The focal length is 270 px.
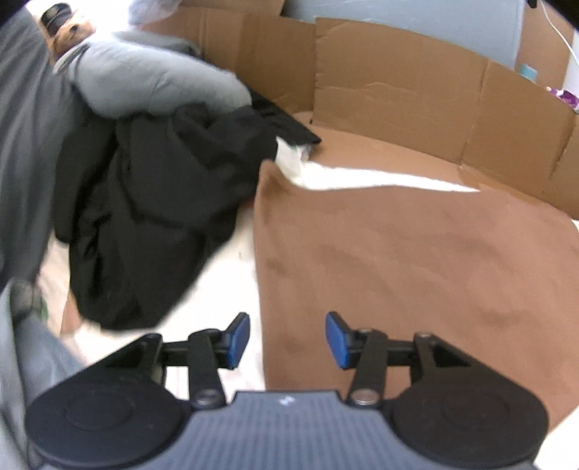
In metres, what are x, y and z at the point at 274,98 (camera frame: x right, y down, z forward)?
(-0.021, -0.300, 0.450)

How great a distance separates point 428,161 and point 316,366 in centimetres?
41.3

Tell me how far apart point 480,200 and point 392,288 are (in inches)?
8.67

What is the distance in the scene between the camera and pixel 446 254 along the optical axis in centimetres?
25.0

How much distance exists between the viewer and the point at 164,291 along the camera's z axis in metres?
0.216

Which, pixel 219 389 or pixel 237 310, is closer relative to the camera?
pixel 219 389

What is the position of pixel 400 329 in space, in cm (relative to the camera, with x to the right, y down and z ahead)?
(9.6, 6.1, 20.3)

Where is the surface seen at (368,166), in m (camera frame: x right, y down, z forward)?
(0.137, -0.146, 0.409)

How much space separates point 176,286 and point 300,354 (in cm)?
12.0

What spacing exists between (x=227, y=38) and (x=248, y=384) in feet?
1.638

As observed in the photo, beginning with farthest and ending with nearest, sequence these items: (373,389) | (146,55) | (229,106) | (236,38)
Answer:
(236,38) → (229,106) → (146,55) → (373,389)

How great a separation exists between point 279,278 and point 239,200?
0.269ft

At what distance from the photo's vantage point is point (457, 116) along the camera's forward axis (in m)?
0.342

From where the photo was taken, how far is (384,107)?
0.377m

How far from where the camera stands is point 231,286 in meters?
0.230

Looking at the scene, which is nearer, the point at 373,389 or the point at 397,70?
the point at 373,389

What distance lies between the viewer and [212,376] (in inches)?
2.68

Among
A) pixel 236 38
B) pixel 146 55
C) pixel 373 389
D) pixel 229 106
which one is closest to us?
pixel 373 389

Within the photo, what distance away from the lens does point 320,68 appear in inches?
14.90

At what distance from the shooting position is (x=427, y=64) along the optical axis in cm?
28.7

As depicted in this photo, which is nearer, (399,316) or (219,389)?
(219,389)

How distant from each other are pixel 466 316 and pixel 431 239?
9.3 cm

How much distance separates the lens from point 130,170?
0.226 metres
